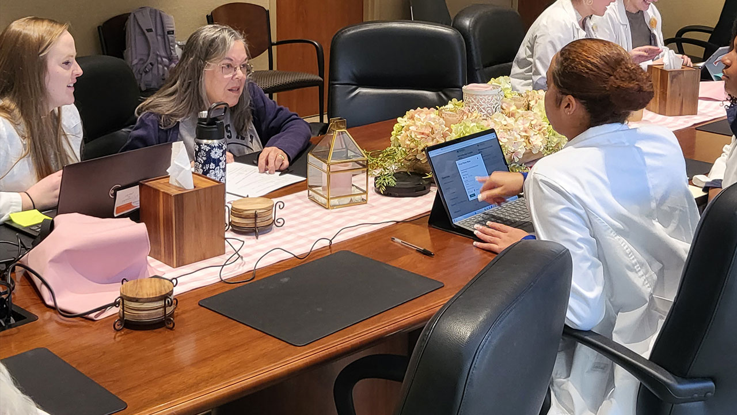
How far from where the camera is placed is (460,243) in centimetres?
188

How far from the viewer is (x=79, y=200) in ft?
5.73

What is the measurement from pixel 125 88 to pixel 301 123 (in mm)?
791

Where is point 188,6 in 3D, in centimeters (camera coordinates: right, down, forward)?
(-107, -120, 491)

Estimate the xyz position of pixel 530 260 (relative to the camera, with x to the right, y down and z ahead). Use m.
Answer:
(0.21, 0.07, 1.09)

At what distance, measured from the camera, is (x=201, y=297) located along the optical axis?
5.15 ft

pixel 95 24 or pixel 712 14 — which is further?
pixel 712 14

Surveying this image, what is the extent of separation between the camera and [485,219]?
199cm

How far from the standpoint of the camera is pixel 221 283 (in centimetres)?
163

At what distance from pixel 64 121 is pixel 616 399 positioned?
179 cm

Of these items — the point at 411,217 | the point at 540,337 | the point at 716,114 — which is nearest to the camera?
the point at 540,337

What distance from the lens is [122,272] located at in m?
1.58

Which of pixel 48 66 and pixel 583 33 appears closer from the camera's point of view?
pixel 48 66

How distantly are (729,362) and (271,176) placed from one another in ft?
4.43

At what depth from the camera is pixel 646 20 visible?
4246 mm

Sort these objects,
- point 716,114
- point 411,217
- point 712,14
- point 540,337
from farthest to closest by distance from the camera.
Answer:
1. point 712,14
2. point 716,114
3. point 411,217
4. point 540,337

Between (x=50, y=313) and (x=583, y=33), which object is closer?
(x=50, y=313)

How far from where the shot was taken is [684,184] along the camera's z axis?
1760 millimetres

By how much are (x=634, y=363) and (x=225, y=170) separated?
3.60 feet

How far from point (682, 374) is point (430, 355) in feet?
2.40

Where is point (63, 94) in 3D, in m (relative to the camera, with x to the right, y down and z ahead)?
(-0.86, -0.32, 2.32)

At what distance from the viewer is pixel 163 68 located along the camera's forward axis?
4.51 m

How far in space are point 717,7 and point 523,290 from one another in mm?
6002
